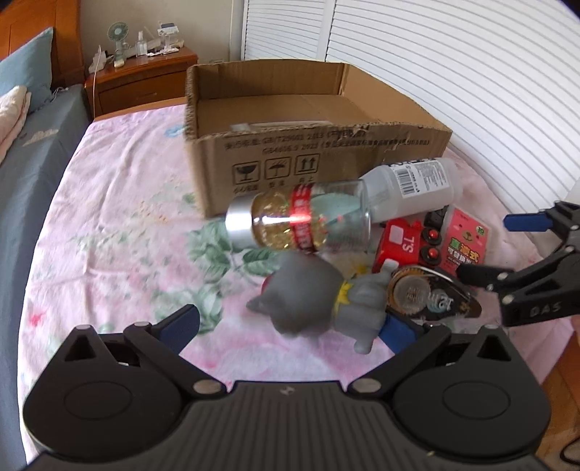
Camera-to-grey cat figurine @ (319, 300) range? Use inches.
roughly 5.0in
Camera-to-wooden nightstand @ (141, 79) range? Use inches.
roughly 31.7in
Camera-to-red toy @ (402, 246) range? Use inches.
roughly 7.3in
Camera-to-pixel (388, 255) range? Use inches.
roughly 7.3in
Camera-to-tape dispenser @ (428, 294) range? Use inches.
roughly 6.7in
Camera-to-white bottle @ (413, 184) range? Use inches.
roughly 7.3in
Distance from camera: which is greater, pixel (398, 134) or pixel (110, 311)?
pixel (398, 134)
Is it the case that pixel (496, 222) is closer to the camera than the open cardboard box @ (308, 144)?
no
